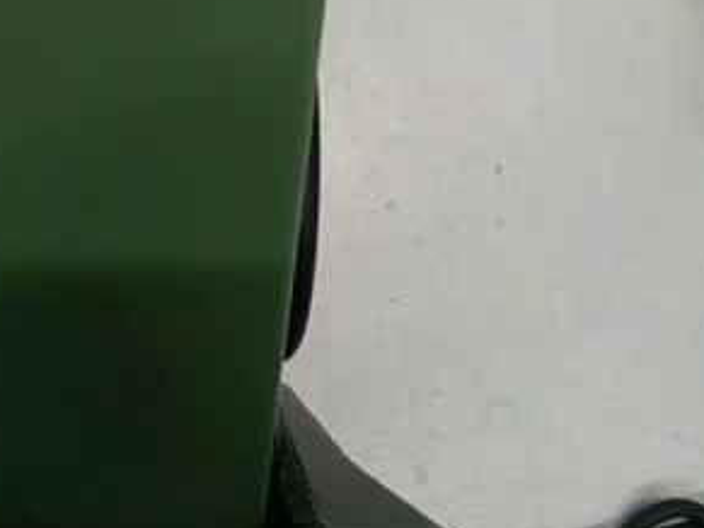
What's the distance from my viewpoint to point <185, 509> in centimetres?
I'd estimate 9 cm.
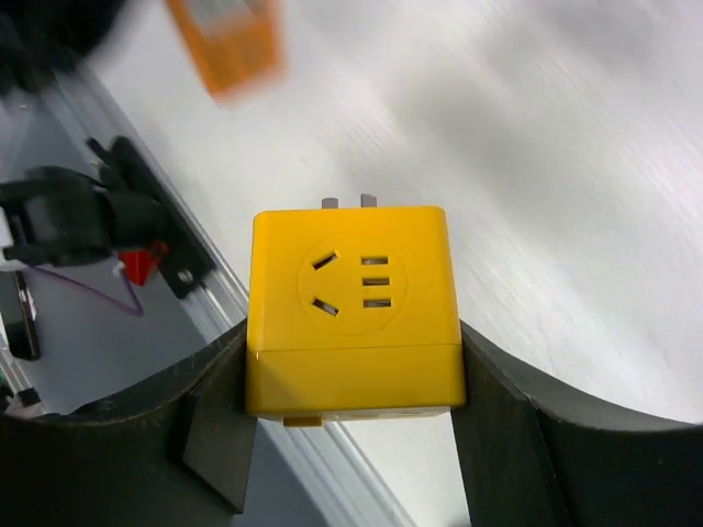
What's the distance from my viewpoint to point <444, 395> in centimetres?
I'd estimate 11 cm.
